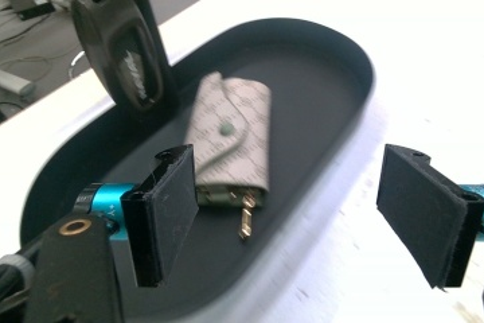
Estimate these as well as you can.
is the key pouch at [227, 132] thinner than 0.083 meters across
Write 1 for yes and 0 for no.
1

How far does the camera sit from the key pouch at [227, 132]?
197 millimeters

